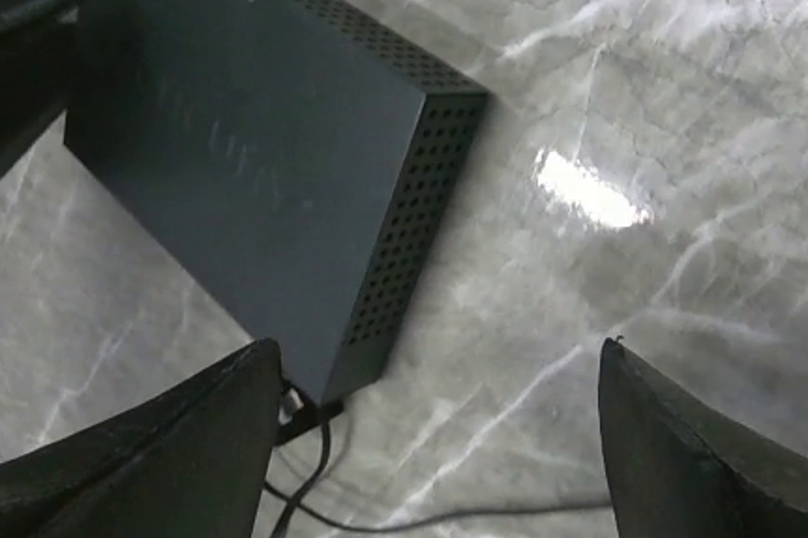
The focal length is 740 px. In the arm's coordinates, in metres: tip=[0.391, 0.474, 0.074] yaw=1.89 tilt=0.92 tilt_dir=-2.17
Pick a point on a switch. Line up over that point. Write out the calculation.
Switch: pixel (242, 139)
Where the gripper would land: (563, 312)
Gap right in the picture ≈ -0.090 m
Gap up in the picture ≈ 0.042 m
Picture right, in the arm's axes = (cos(yaw), sin(yaw)) = (cos(1.89), sin(1.89)) = (-0.314, 0.949)
Picture up, in the arm's axes = (-sin(yaw), cos(yaw)) = (-0.949, -0.314)
Move = gap right · picture right + gap up · picture up = -0.090 · (-0.314, 0.949) + 0.042 · (-0.949, -0.314) = (-0.012, -0.099) m
New position = tip + move = (0.391, 0.474) + (-0.012, -0.099) = (0.379, 0.375) m
Length of the move = √((-0.012)² + (-0.099)²) = 0.100 m
Lined up to begin with (within 0.02 m)? 0.100 ≥ 0.02, so no
